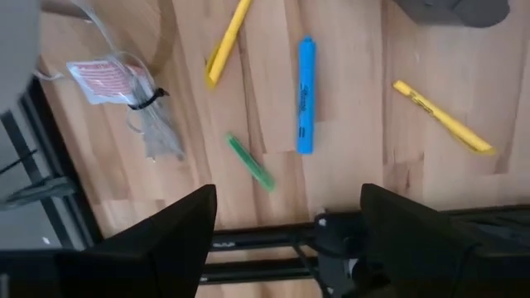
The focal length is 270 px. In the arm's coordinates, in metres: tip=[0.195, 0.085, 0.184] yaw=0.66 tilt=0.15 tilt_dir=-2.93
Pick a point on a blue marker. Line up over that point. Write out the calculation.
Blue marker: at (308, 45)
Spot straight below the gripper: (300, 120)
Offset right in the picture ~ 0.005 m
Offset up in the picture ~ 0.076 m
Picture right, in the arm's axes = (cos(yaw), sin(yaw)) = (cos(0.66), sin(0.66)) = (0.790, 0.613)
Picture up, in the arm's axes = (-sin(yaw), cos(yaw)) = (-0.613, 0.790)
Move = offset right * picture right + offset up * picture up = 0.005 * (0.790, 0.613) + 0.076 * (-0.613, 0.790) = (-0.043, 0.063) m
Target = tip + move = (0.195, 0.085) + (-0.043, 0.063) = (0.152, 0.148) m
Length of the move = sqrt((-0.043)**2 + 0.063**2) = 0.076 m
Lined up before the move (within 0.02 m)? 0.076 >= 0.02, so no
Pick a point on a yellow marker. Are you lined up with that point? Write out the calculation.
Yellow marker: at (460, 132)
Spot straight below the gripper: (300, 120)
Offset right in the picture ~ 0.172 m
Offset up in the picture ~ -0.012 m
Picture right, in the arm's axes = (cos(yaw), sin(yaw)) = (cos(0.66), sin(0.66)) = (0.790, 0.613)
Picture up, in the arm's axes = (-sin(yaw), cos(yaw)) = (-0.613, 0.790)
Move = offset right * picture right + offset up * picture up = 0.172 * (0.790, 0.613) + (-0.012) * (-0.613, 0.790) = (0.143, 0.096) m
Target = tip + move = (0.195, 0.085) + (0.143, 0.096) = (0.338, 0.181) m
Length of the move = sqrt(0.143**2 + 0.096**2) = 0.172 m
Lined up (within 0.02 m)? 0.172 >= 0.02, so no
